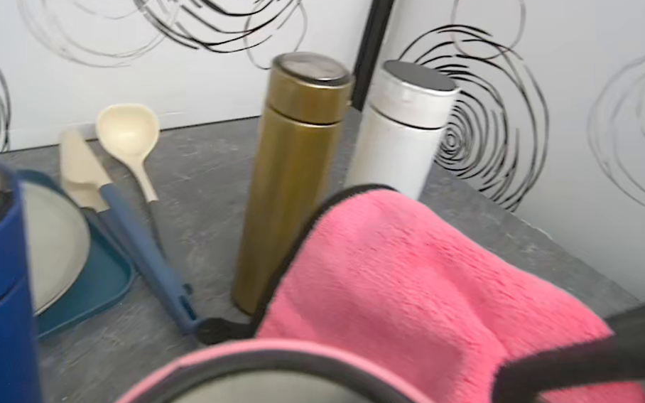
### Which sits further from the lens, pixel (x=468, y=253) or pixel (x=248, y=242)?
pixel (x=248, y=242)

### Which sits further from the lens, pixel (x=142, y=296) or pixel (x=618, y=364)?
pixel (x=142, y=296)

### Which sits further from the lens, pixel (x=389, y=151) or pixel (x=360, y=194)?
pixel (x=389, y=151)

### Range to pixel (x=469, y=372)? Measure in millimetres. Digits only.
180

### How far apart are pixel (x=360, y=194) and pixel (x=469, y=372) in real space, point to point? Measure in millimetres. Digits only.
85

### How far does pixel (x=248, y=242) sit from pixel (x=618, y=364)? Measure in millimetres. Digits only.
295

